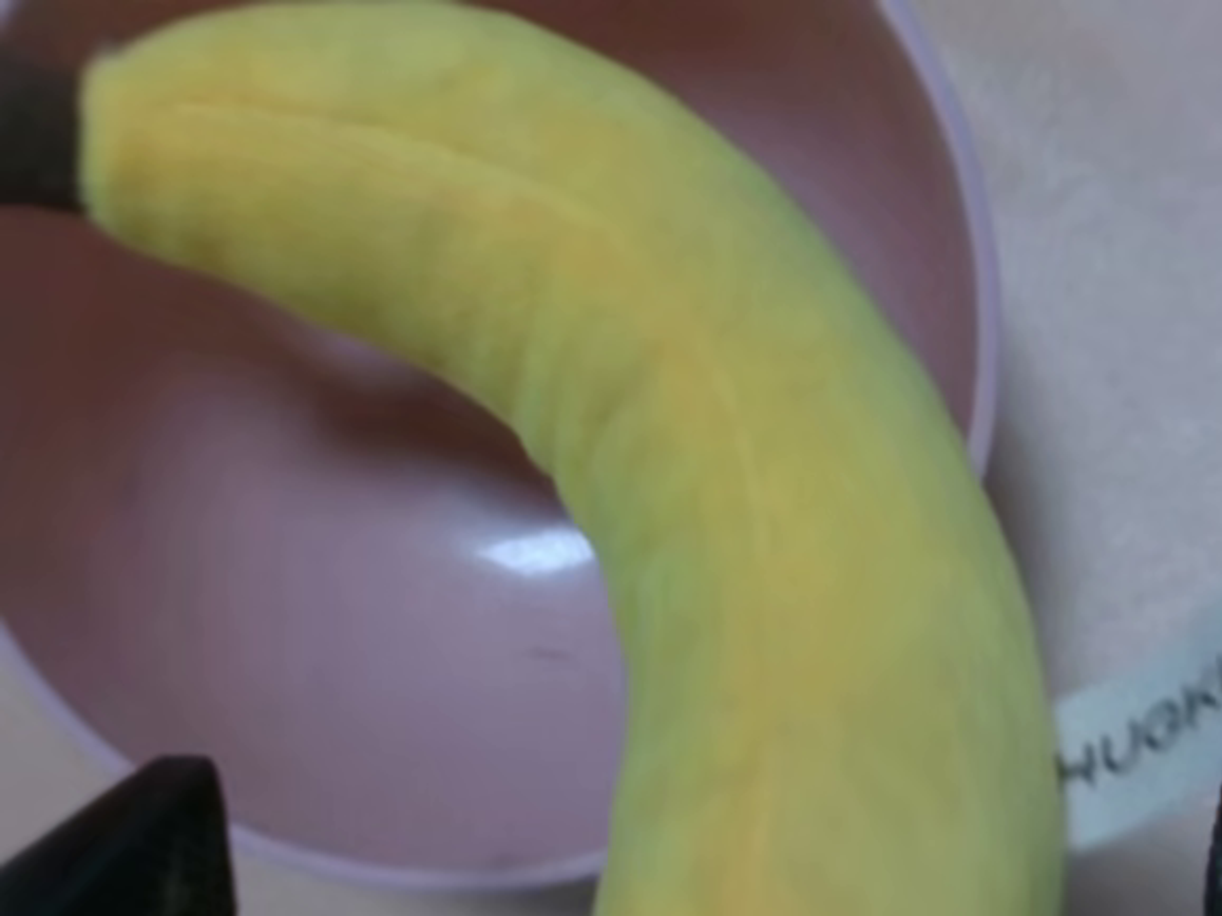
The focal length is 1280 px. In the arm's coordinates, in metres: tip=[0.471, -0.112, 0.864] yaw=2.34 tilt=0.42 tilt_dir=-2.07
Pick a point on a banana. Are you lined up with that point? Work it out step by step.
Banana: at (437, 180)
Going straight down, the gripper lands at: (706, 827)
Gap right in the image ≈ -0.036 m
Gap up in the image ≈ 0.069 m
Image right, in the arm's axes = (cos(yaw), sin(yaw)) = (cos(2.34), sin(2.34)) = (-0.696, 0.718)
Image up, in the arm's axes = (-sin(yaw), cos(yaw)) = (-0.718, -0.696)
Move = gap right × image right + gap up × image up = -0.036 × (-0.696, 0.718) + 0.069 × (-0.718, -0.696) = (-0.024, -0.074) m
Goal = tip + move = (0.471, -0.112) + (-0.024, -0.074) = (0.447, -0.186) m
Length of the move = √((-0.024)² + (-0.074)²) = 0.078 m
Lined up (within 0.02 m)? 0.078 ≥ 0.02, so no
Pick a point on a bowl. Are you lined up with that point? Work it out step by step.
Bowl: at (288, 564)
Going straight down, the gripper lands at: (706, 827)
Gap right in the image ≈ -0.082 m
Gap up in the image ≈ 0.021 m
Image right, in the arm's axes = (cos(yaw), sin(yaw)) = (cos(2.34), sin(2.34)) = (-0.696, 0.718)
Image up, in the arm's axes = (-sin(yaw), cos(yaw)) = (-0.718, -0.696)
Move = gap right × image right + gap up × image up = -0.082 × (-0.696, 0.718) + 0.021 × (-0.718, -0.696) = (0.042, -0.073) m
Goal = tip + move = (0.471, -0.112) + (0.042, -0.073) = (0.513, -0.185) m
Length of the move = √(0.042² + (-0.073)²) = 0.084 m
Lined up (within 0.02 m)? 0.084 ≥ 0.02, so no
